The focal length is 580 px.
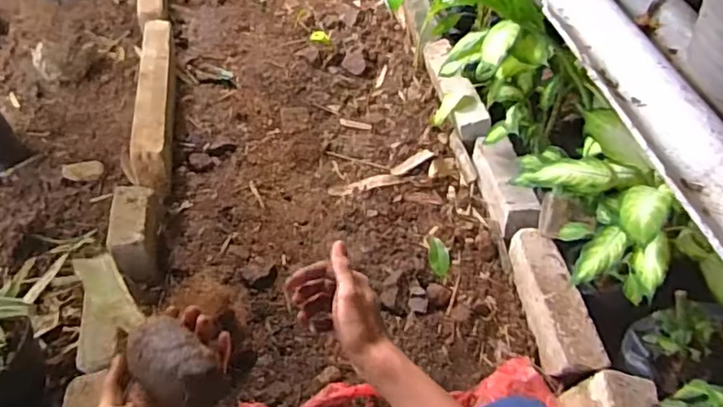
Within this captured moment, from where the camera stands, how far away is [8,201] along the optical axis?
1389 millimetres

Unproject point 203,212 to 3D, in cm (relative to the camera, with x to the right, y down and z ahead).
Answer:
(-37.2, 2.1, 136.1)

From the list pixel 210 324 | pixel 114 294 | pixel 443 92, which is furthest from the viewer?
pixel 443 92

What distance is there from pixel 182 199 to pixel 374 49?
0.748 metres

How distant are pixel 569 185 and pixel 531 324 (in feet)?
1.111

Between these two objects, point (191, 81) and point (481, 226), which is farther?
point (191, 81)

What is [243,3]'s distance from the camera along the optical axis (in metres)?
1.924

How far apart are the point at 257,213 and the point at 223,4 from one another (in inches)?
35.78

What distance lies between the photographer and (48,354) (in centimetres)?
113.7

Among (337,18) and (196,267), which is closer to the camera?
(196,267)

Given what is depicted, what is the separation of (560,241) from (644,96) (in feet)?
2.118

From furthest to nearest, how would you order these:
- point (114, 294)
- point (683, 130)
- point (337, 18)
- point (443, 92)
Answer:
point (337, 18) > point (443, 92) > point (114, 294) > point (683, 130)

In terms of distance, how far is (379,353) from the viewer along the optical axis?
1.796 feet

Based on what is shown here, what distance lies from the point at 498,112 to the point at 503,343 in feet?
1.701

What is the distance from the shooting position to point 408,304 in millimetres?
1196

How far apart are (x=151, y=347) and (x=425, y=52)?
1.265 m

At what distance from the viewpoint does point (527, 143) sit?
1.228 metres

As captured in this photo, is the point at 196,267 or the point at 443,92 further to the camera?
the point at 443,92

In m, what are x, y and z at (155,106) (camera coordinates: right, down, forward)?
(-0.500, -0.237, 1.394)

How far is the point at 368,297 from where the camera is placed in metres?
0.573

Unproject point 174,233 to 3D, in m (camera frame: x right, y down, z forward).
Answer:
(-0.427, 0.068, 1.320)

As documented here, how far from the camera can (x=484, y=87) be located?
141.0 centimetres

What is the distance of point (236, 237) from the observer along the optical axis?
1324 mm
